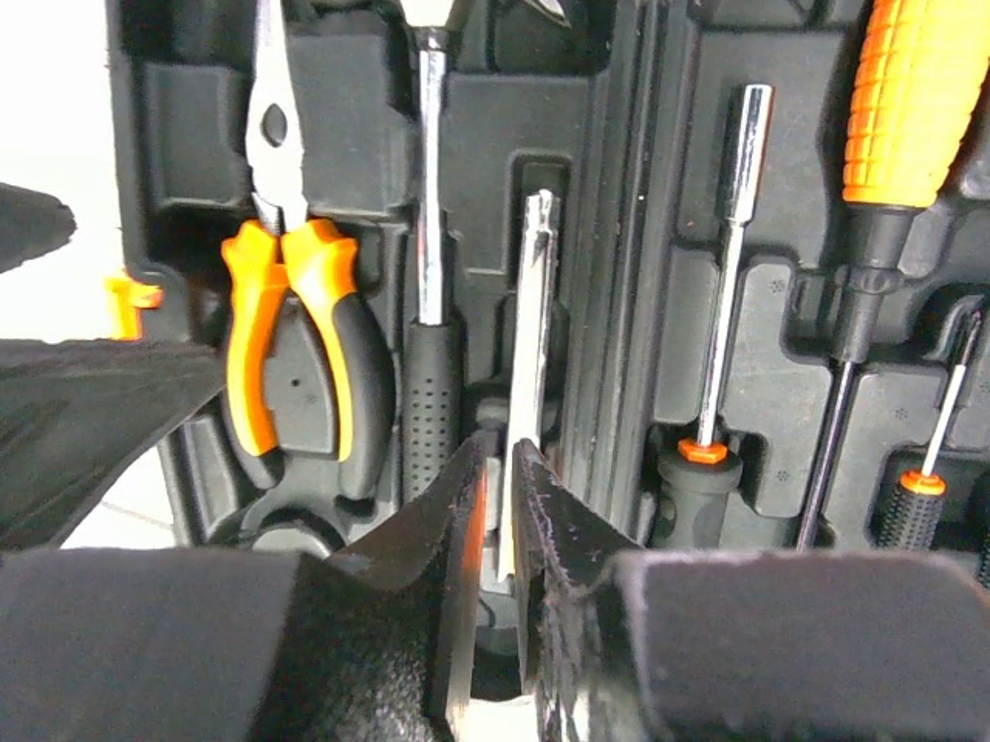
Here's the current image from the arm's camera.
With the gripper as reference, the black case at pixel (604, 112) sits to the right.
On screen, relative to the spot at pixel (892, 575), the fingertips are higher.
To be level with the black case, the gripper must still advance 6.8 cm.
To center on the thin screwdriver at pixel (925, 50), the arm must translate right.
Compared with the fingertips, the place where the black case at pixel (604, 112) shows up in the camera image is higher.
